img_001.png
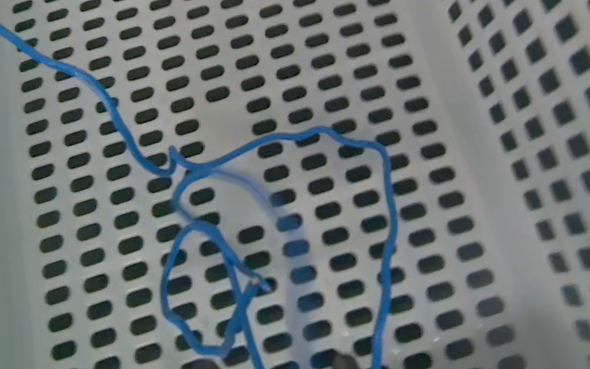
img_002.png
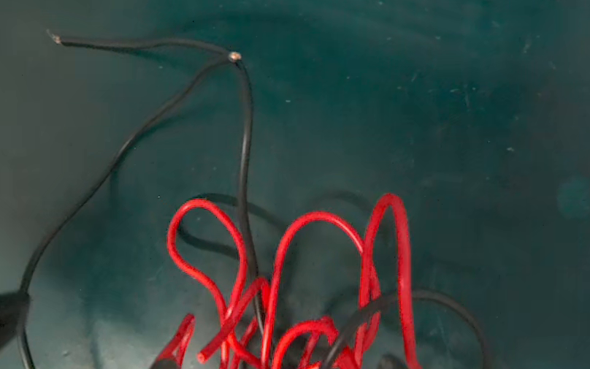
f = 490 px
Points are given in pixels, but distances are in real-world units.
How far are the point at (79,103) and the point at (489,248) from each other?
About 18.2 cm
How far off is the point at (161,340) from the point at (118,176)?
About 6.6 cm
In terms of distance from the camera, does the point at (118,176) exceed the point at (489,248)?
Yes
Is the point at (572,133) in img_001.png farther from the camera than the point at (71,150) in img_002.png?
No
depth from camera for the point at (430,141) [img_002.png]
About 19.2 cm
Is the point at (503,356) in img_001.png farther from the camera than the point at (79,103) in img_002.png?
No
